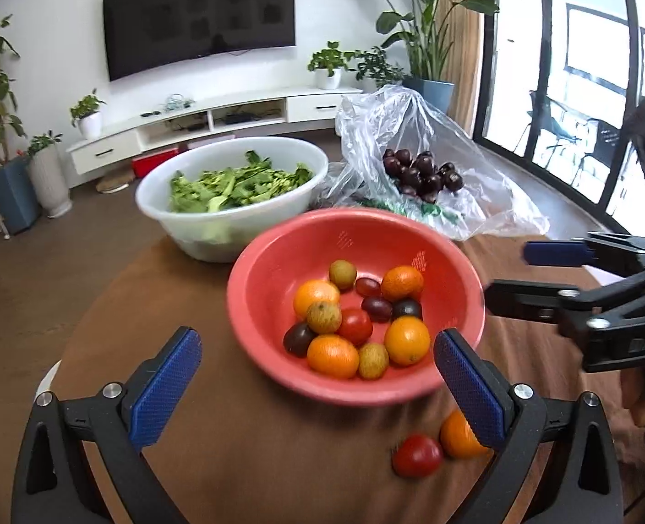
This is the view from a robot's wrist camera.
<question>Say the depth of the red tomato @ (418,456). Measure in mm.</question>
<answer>Roughly 136 mm from the viewpoint.</answer>
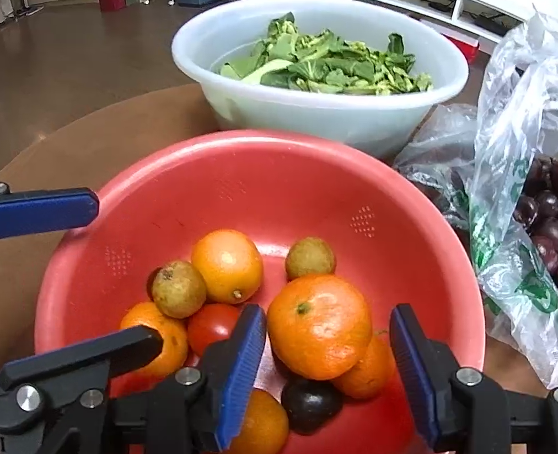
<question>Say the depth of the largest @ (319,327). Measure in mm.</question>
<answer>Roughly 101 mm from the viewpoint.</answer>
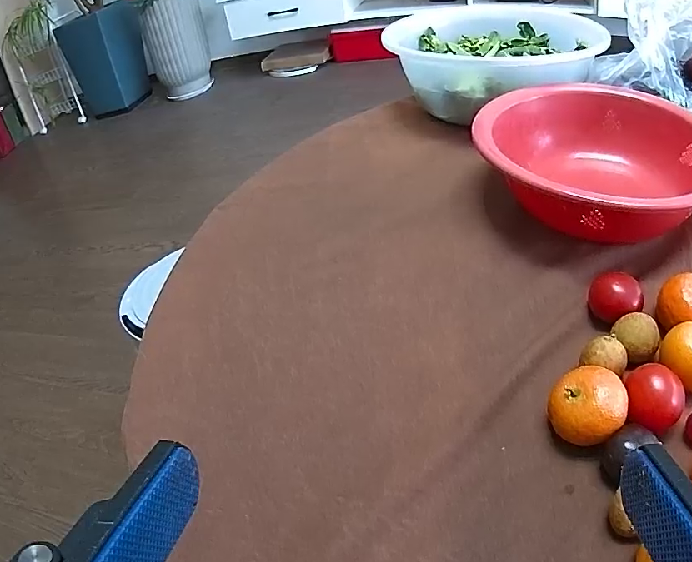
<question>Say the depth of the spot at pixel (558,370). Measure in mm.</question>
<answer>Roughly 251 mm from the viewpoint.</answer>
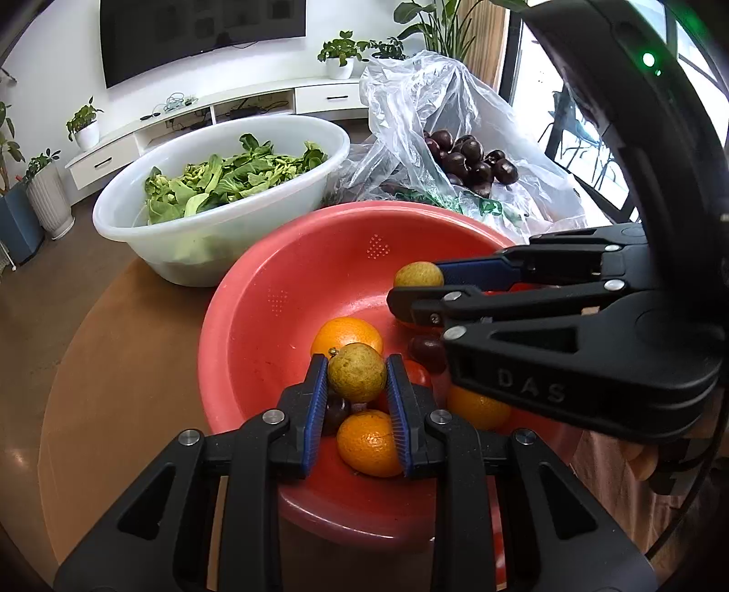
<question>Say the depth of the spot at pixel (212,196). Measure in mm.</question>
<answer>Roughly 189 mm from the viewpoint.</answer>
